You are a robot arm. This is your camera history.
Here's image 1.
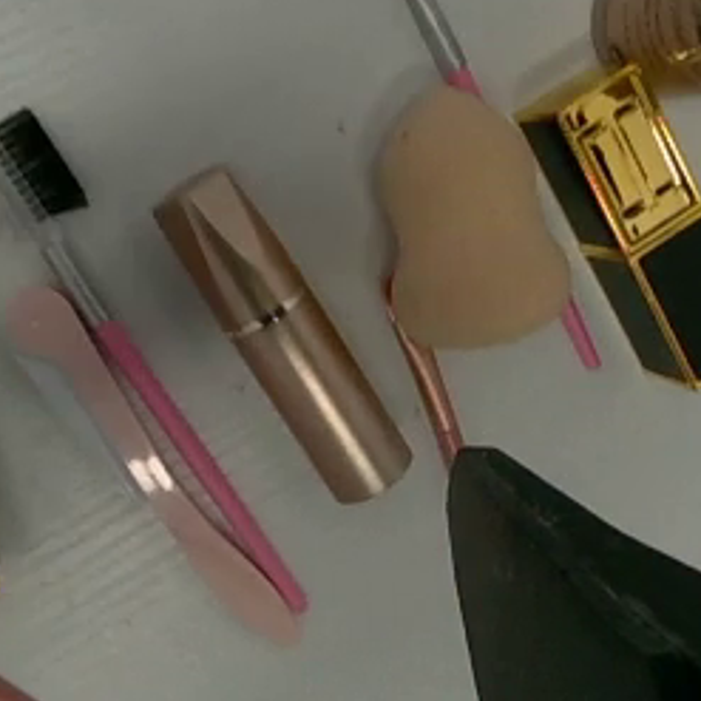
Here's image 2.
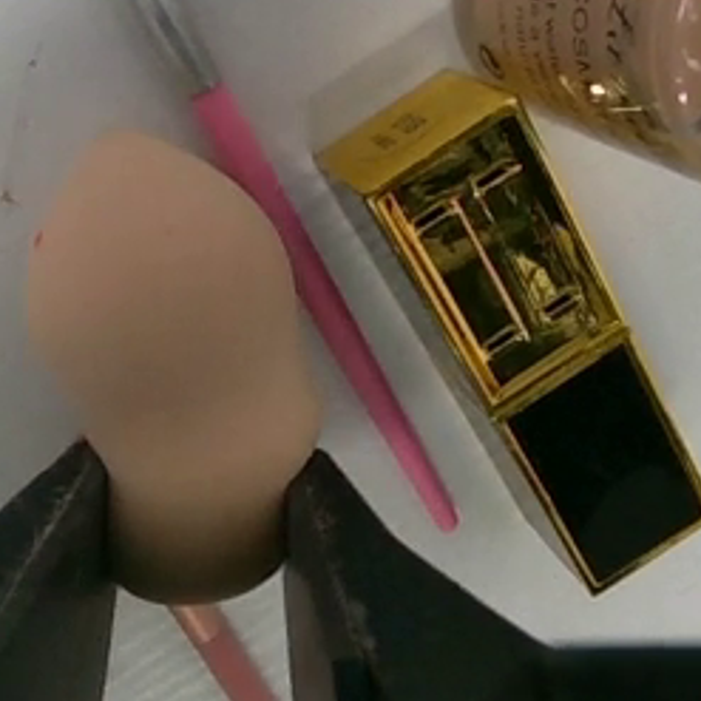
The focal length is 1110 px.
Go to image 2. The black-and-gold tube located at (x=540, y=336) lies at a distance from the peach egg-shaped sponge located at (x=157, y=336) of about 51 mm.
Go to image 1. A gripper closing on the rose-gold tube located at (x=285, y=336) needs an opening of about 20 mm.
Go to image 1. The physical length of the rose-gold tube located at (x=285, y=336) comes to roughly 82 mm.
